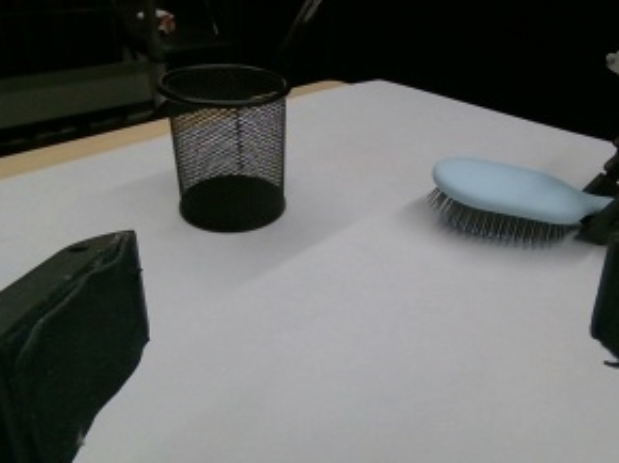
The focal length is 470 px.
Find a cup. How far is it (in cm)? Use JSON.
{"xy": [225, 107], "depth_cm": 28.5}
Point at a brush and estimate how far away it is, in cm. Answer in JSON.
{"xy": [504, 201], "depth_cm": 32.9}
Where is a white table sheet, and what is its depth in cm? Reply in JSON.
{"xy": [372, 370], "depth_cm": 24.3}
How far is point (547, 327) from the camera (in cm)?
27.8
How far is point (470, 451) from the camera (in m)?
0.21
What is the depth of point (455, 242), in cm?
35.1
